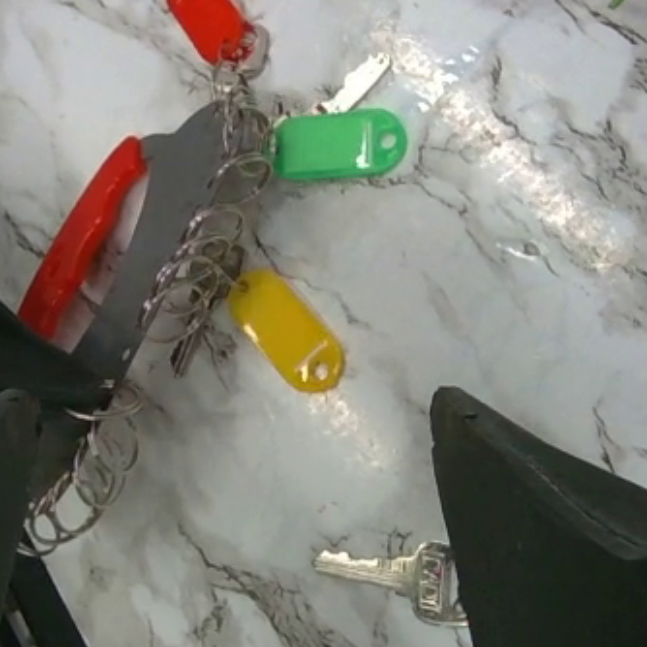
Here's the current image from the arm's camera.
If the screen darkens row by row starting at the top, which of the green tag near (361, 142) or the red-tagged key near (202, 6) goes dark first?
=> the red-tagged key
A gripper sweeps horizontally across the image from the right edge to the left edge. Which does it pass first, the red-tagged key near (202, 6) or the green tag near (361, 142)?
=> the green tag
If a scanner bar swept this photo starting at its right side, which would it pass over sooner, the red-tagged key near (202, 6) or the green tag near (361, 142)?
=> the green tag
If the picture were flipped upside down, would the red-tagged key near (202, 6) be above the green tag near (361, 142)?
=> no
